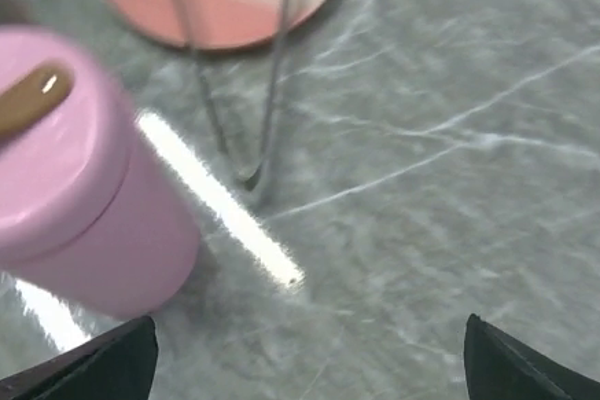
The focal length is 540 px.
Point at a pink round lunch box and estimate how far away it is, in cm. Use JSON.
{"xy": [70, 205], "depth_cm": 22.0}
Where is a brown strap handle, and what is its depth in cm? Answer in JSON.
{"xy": [15, 109], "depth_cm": 22.2}
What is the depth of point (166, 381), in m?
0.357
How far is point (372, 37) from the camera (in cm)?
42.9
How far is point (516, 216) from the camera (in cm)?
39.1
